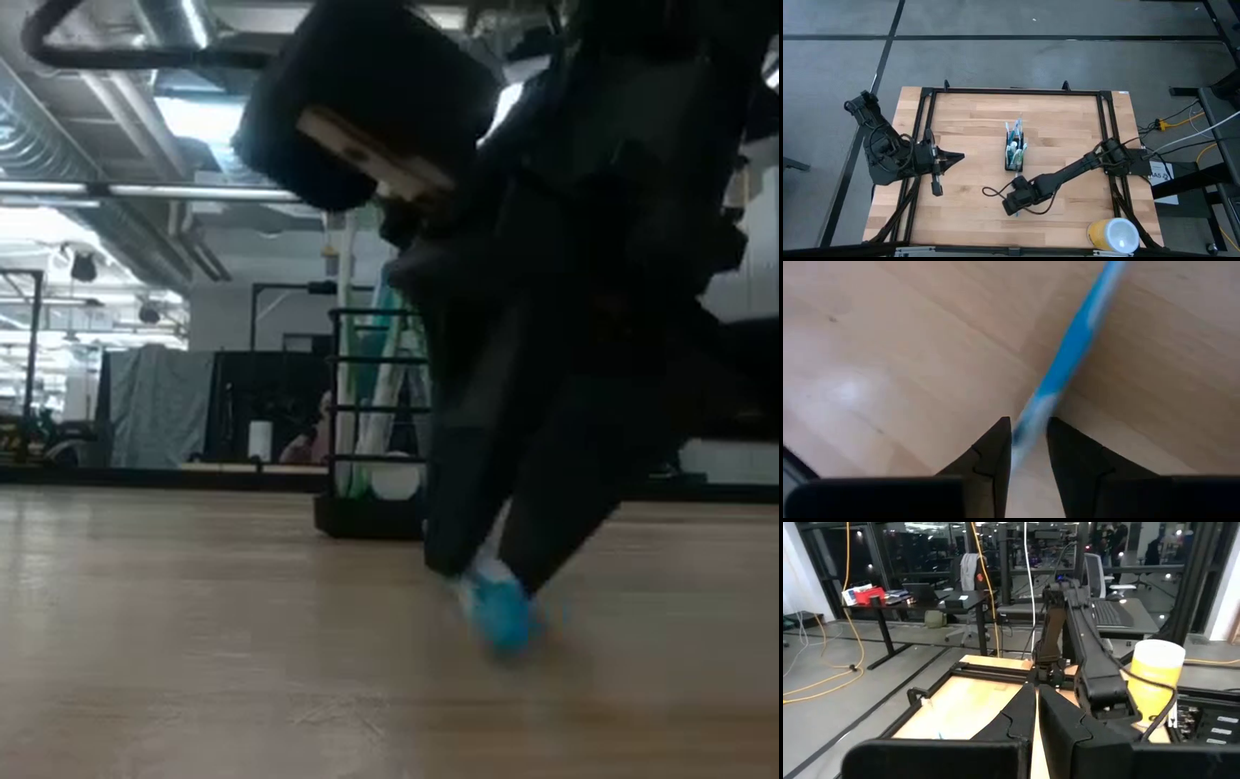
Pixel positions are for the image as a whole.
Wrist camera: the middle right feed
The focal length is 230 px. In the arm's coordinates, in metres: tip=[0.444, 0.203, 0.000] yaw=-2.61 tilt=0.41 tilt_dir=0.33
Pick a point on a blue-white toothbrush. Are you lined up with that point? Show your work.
Blue-white toothbrush: at (1076, 340)
Spot straight below the gripper: (1033, 425)
Offset right in the image ≈ 0.016 m
Offset up in the image ≈ 0.041 m
Image right, in the arm's axes = (cos(yaw), sin(yaw)) = (cos(-2.61), sin(-2.61)) = (-0.862, -0.507)
Image up, in the arm's axes = (-sin(yaw), cos(yaw)) = (0.507, -0.862)
Move = offset right · image right + offset up · image up = 0.016 · (-0.862, -0.507) + 0.041 · (0.507, -0.862) = (0.007, -0.043) m
Target = tip + move = (0.444, 0.203) + (0.007, -0.043) = (0.451, 0.160) m
Length of the move = √(0.007² + (-0.043)²) = 0.044 m
Lined up (within 0.02 m)? 0.044 ≥ 0.02, so no
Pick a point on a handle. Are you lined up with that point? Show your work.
Handle: at (1028, 442)
Spot straight below the gripper: (1033, 425)
Offset right in the image ≈ -0.004 m
Offset up in the image ≈ -0.010 m
Image right, in the arm's axes = (cos(yaw), sin(yaw)) = (cos(-2.61), sin(-2.61)) = (-0.862, -0.507)
Image up, in the arm's axes = (-sin(yaw), cos(yaw)) = (0.507, -0.862)
Move = offset right · image right + offset up · image up = -0.004 · (-0.862, -0.507) + (-0.010) · (0.507, -0.862) = (-0.002, 0.011) m
Target = tip + move = (0.444, 0.203) + (-0.002, 0.011) = (0.442, 0.214) m
Length of the move = √((-0.002)² + 0.011²) = 0.011 m
Lined up (within 0.02 m)? 0.011 < 0.02, so yes
